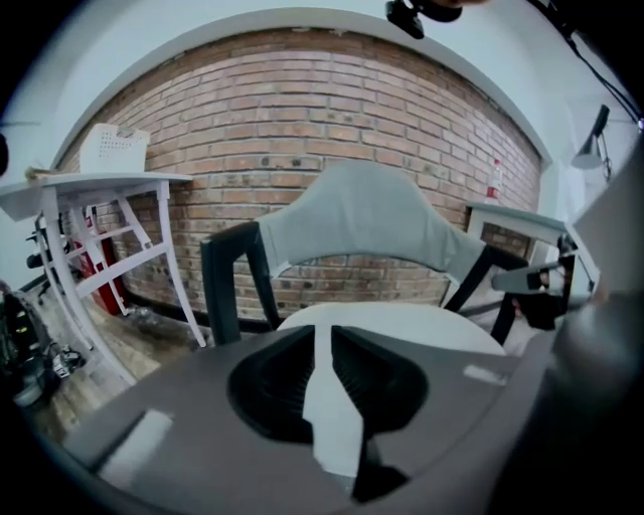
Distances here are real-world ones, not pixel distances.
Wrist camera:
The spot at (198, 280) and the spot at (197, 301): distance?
My estimate is 15 centimetres.

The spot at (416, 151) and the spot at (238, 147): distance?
My estimate is 66 centimetres.

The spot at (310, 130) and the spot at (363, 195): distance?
My estimate is 31 centimetres.

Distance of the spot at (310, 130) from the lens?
43 centimetres.

